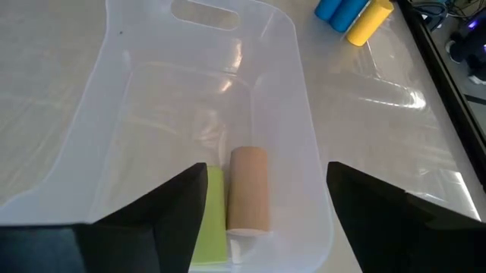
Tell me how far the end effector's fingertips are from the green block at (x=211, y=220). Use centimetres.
6.4
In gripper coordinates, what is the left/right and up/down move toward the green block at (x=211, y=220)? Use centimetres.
2.9 left and 4.7 down
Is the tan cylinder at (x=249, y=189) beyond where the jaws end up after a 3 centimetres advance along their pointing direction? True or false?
true
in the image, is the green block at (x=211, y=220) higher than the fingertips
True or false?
false
